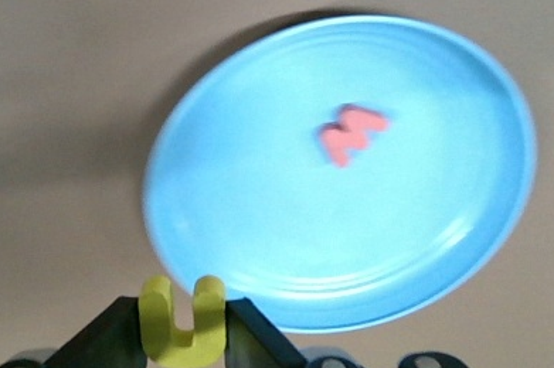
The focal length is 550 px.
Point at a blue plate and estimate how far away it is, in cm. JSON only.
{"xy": [346, 169], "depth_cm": 29.6}
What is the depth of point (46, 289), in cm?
33.2
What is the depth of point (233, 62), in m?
0.243
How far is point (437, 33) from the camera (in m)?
0.245
